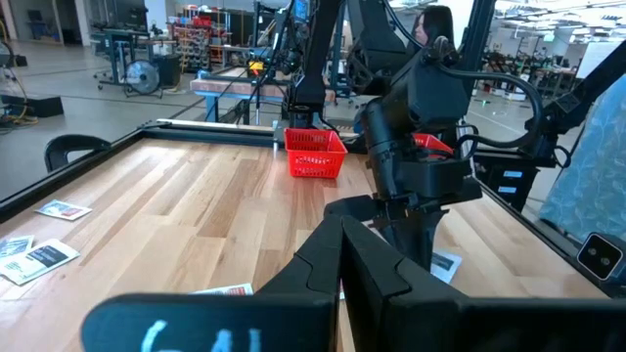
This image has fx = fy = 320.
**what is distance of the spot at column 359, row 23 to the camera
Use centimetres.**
That's 40.1 cm.

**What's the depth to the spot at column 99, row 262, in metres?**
0.349 m or so.

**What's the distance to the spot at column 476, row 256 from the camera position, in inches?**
That's 16.2 in.

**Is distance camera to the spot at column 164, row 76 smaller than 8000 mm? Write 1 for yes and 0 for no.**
1

